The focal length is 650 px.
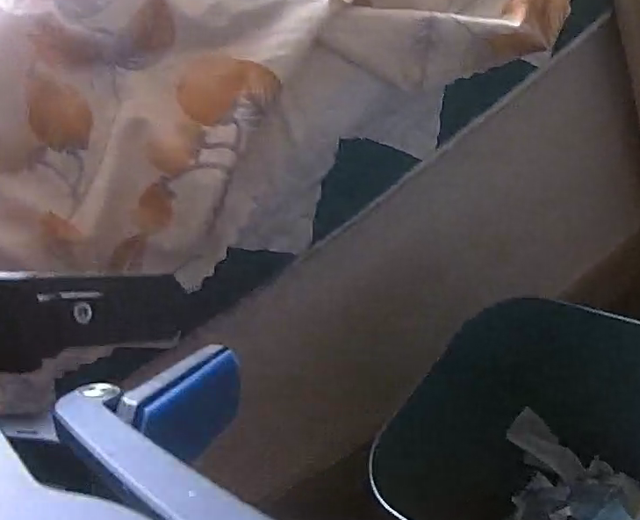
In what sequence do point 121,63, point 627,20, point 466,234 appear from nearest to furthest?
point 121,63
point 627,20
point 466,234

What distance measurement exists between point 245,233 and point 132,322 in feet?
1.158

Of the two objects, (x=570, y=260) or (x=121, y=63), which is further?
(x=570, y=260)

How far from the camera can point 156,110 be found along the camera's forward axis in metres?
0.472

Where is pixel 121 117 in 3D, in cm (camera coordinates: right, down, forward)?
(-15.2, -10.2, 46.6)

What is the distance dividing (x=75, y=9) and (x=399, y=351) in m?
0.478

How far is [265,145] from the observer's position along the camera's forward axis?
0.486 meters

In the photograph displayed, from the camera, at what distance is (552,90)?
0.616 meters

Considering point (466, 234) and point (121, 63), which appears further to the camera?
point (466, 234)

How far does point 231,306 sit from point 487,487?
0.307 meters

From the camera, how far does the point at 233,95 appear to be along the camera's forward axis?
0.469m

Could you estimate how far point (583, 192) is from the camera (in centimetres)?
70.0

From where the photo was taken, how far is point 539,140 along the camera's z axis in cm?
64.1

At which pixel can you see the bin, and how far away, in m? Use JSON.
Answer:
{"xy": [538, 350], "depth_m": 0.563}

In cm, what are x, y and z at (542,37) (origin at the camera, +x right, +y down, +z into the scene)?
(17.7, -18.1, 48.3)

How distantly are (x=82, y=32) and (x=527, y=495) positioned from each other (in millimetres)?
591

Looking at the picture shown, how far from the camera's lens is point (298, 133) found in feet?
1.616

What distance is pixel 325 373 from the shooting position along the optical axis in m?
0.684
